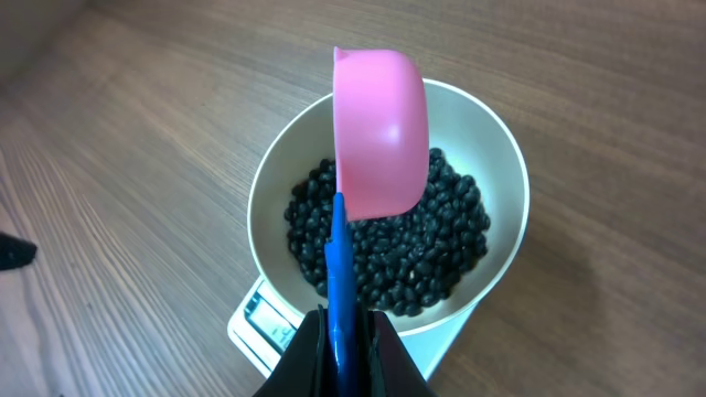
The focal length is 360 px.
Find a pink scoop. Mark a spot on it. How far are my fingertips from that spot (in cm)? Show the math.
Where the fingertips would meet: pixel (348, 329), depth ≈ 9.5 cm
Pink scoop: pixel (381, 120), depth ≈ 12.3 cm
Ahead = object depth − fingertip depth = 12.3 − 9.5 = 2.8 cm
Right of the fingertips ≈ 1.1 cm
Down from the fingertips ≈ -6.1 cm
Total distance = √(ahead² + right² + down²) = √(2.8² + 1.1² + (-6.1)²) = 6.8 cm
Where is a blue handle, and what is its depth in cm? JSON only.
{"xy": [339, 249], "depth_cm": 8.9}
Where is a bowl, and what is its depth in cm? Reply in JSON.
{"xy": [469, 132], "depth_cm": 23.6}
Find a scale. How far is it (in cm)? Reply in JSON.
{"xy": [263, 324], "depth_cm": 28.7}
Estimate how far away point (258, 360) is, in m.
0.278
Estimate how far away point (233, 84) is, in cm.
44.3
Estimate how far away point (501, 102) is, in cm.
32.6
